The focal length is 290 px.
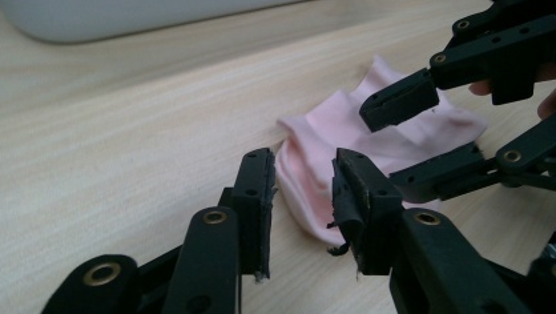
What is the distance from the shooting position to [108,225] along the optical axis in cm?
12.3

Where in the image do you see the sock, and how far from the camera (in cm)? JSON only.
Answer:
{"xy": [322, 133], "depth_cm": 17.8}

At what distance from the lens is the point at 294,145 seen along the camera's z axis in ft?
0.536

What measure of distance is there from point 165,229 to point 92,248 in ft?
0.094

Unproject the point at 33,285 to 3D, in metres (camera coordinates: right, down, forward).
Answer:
(-0.091, 0.048, 0.106)

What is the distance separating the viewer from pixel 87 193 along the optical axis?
128mm

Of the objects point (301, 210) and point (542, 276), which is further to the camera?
point (301, 210)

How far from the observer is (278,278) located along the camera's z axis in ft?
0.426

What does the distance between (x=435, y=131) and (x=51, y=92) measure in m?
0.243

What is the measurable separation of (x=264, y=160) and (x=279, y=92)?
0.110m

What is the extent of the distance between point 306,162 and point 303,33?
13.7cm

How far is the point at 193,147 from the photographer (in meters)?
0.155

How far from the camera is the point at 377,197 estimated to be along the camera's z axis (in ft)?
0.240

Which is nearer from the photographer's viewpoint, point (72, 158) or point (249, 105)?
point (72, 158)

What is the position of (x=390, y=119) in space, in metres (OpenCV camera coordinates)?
(0.062, -0.021, 0.160)

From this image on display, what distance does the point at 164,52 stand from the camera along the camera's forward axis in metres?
0.185

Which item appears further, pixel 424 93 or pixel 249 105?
pixel 249 105

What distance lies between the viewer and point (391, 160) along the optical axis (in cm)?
18.1
